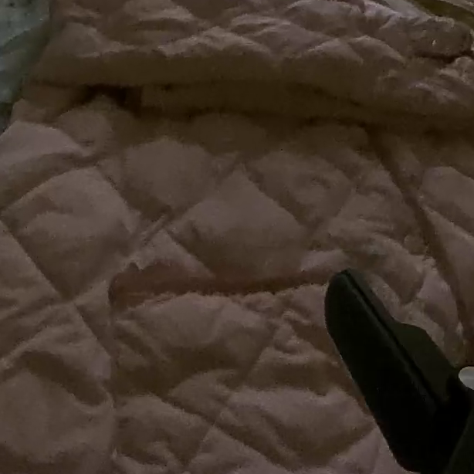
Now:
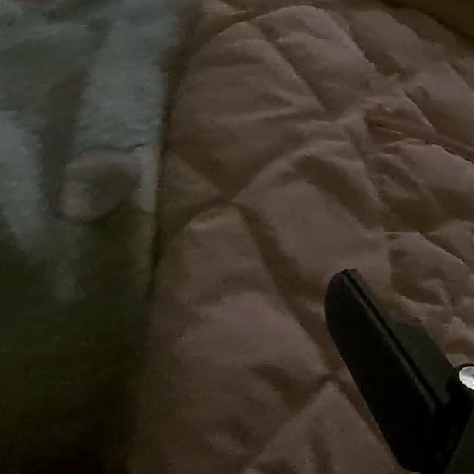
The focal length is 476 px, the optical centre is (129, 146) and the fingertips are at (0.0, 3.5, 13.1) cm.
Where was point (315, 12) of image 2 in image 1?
[75, 177]
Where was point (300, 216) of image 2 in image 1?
[15, 409]
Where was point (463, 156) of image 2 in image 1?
[229, 292]
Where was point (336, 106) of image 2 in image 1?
[75, 285]
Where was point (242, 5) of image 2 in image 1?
out of view
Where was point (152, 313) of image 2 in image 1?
out of view
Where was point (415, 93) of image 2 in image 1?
[184, 232]
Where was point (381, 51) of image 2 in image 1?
[148, 196]
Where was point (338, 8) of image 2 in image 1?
[112, 154]
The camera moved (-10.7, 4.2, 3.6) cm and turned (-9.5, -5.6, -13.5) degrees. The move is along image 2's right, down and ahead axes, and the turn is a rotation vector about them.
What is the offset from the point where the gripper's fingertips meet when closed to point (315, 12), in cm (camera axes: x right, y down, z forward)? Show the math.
Match in image 1: (75, 177)
Lens distortion: too large to triangulate
Estimated depth ≈ 24.0 cm
Right of the camera ≈ 10.2 cm
Down from the camera ≈ -7.3 cm
From the fingertips = (right, down, depth) - fingertips = (10.2, -7.3, 24.0) - (0.0, 3.5, 13.1) = (10.2, -10.8, 10.9) cm
Between the fingers? no
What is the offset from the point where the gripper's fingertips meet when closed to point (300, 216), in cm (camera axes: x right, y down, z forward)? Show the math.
Match in image 1: (15, 409)
Lens distortion: too large to triangulate
Estimated depth ≈ 14.4 cm
Right of the camera ≈ 5.5 cm
Down from the camera ≈ 2.2 cm
From the fingertips = (right, down, depth) - fingertips = (5.5, 2.2, 14.4) - (0.0, 3.5, 13.1) = (5.5, -1.3, 1.3) cm
Between the fingers? no
